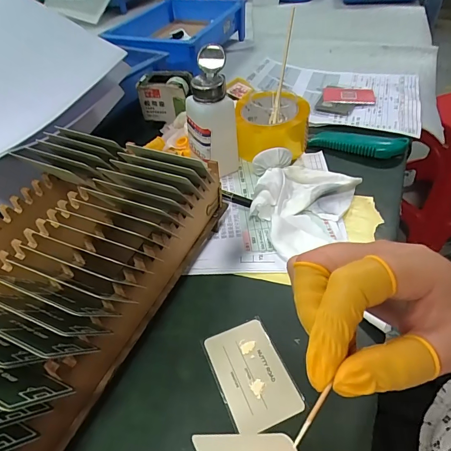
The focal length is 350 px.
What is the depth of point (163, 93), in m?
0.518
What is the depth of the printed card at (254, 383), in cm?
28.9
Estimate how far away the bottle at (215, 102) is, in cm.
43.5
